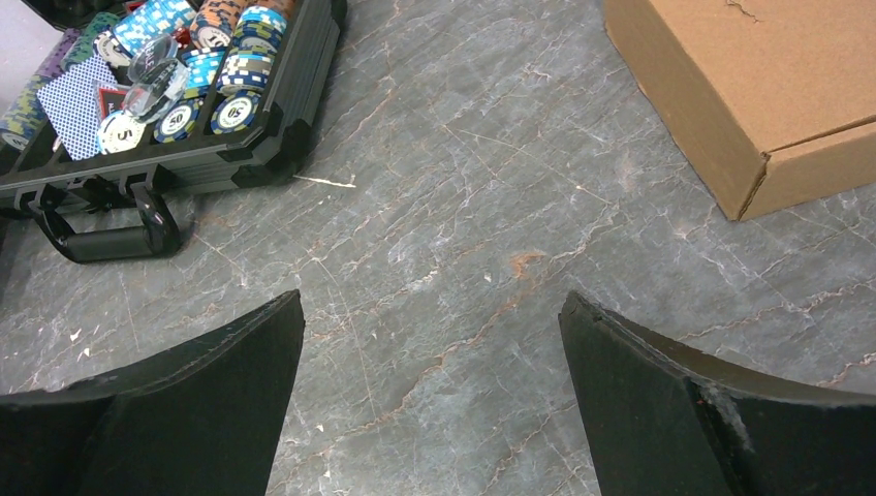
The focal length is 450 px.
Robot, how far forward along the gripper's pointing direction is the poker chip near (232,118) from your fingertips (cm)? 18.4 cm
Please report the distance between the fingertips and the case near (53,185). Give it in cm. 36.8 cm
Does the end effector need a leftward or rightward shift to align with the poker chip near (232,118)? left
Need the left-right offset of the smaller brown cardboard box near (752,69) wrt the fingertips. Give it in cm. right by 13.9 cm
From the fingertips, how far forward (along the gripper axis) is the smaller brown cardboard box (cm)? 10.0 cm
